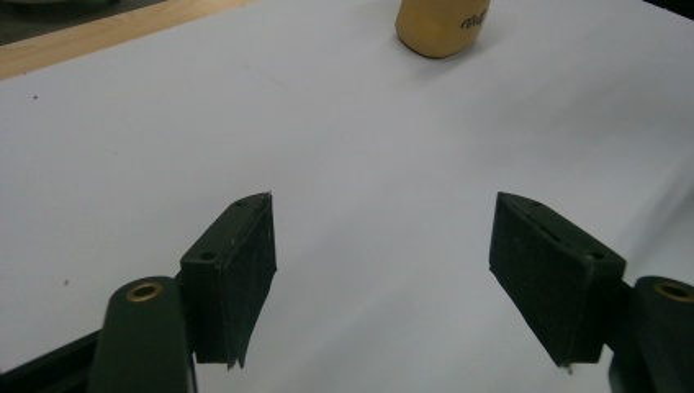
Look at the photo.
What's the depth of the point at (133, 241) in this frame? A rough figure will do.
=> The depth is 210 mm.
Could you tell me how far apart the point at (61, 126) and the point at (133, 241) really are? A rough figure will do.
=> My estimate is 126 mm.
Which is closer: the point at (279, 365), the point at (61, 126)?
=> Pretty sure it's the point at (279, 365).
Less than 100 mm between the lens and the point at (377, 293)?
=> no
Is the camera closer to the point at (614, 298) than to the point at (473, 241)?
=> yes
